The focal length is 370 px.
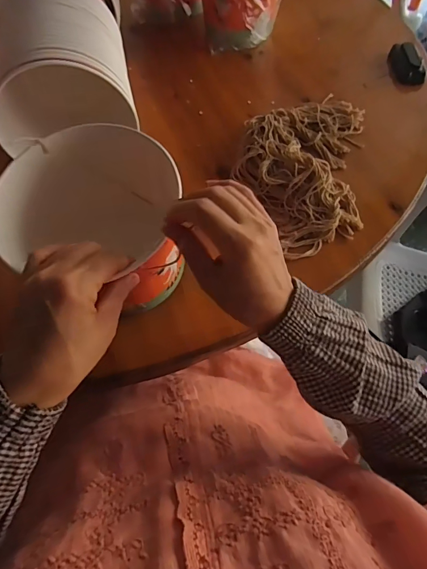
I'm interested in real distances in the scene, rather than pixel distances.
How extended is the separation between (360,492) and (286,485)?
60 millimetres

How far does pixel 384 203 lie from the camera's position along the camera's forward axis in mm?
508

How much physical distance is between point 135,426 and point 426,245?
1.418 metres

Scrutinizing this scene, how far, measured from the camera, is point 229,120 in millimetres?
599

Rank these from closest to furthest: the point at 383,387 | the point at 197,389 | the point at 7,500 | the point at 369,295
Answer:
1. the point at 7,500
2. the point at 383,387
3. the point at 197,389
4. the point at 369,295

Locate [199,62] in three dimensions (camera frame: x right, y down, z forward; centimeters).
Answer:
(-2.5, -41.7, 68.7)

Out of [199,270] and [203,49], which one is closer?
[199,270]

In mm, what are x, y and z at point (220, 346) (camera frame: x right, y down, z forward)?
(9, 67, 406)

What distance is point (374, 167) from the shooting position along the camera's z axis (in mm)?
548

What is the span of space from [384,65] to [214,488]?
78.3cm

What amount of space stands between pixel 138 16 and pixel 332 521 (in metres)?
0.903

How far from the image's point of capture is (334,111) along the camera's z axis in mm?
572

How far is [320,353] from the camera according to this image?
0.949 ft

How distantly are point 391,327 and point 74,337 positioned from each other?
73.4 cm

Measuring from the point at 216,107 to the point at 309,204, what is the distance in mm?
268

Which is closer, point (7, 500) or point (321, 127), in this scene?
point (7, 500)

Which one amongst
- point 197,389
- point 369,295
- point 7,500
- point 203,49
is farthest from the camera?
point 369,295

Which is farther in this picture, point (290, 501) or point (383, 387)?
point (383, 387)

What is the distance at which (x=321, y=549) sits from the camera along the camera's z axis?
229 millimetres

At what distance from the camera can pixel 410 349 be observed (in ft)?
2.407

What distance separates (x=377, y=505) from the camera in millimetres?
266

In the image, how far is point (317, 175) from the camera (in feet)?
1.614

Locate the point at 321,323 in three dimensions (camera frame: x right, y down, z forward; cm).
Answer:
(8.7, 3.1, 29.3)
